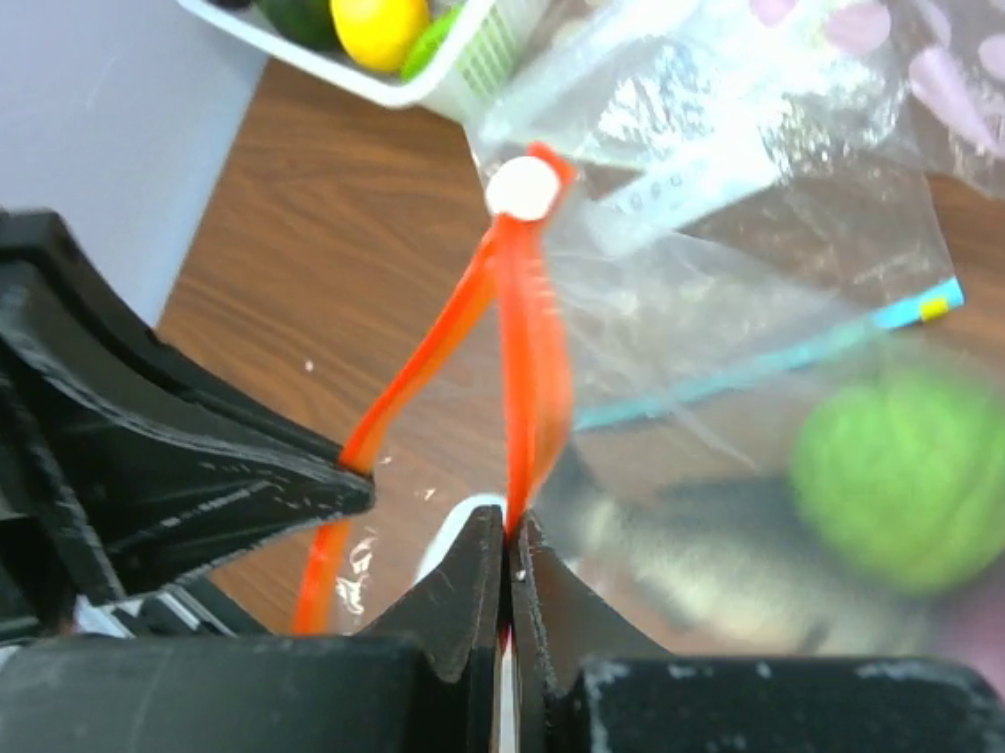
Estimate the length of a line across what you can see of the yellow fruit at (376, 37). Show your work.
Actual size: about 6.4 cm
Endpoints: (340, 37), (418, 37)
Size in the image = 418 - 340 = 78 px
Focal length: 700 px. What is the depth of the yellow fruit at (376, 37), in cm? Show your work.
Distance = focal length * actual size / size in the image = 700 * 6.4 / 78 = 57.4 cm
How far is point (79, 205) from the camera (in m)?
0.638
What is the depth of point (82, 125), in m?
0.612
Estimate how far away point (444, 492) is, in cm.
52.9
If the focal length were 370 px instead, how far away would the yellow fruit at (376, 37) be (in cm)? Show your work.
Distance = focal length * actual size / size in the image = 370 * 6.4 / 78 = 30.4 cm
